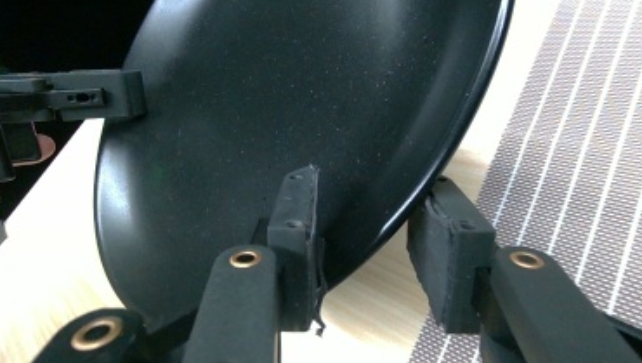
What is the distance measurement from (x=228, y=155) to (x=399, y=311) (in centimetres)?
11.2

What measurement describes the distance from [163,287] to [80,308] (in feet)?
0.664

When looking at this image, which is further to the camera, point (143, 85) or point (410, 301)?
point (143, 85)

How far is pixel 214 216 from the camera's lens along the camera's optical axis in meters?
0.169

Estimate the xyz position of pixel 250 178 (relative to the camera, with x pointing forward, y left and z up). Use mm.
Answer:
(167, 31, 2)

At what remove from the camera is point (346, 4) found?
0.511 feet

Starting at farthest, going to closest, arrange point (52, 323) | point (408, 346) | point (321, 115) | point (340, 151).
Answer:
point (52, 323)
point (408, 346)
point (321, 115)
point (340, 151)

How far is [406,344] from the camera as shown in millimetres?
175

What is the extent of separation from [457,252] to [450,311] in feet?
0.045

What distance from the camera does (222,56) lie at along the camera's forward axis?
7.85 inches

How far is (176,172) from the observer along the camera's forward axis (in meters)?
0.191

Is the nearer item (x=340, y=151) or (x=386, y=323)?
(x=340, y=151)

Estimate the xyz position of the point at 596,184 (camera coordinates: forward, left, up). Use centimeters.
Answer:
(16.6, -12.5, -0.2)

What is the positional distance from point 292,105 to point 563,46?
163mm

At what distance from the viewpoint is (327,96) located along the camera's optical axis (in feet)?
0.500

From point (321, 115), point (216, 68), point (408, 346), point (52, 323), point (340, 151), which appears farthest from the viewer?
point (52, 323)

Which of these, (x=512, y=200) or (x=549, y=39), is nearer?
(x=512, y=200)

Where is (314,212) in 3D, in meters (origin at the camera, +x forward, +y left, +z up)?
(0.084, 0.001, -0.007)

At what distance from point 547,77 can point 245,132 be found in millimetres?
167

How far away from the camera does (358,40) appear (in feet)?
0.471

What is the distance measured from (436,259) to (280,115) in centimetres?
10.9

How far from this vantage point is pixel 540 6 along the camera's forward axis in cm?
22.9

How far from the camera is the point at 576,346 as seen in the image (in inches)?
1.97
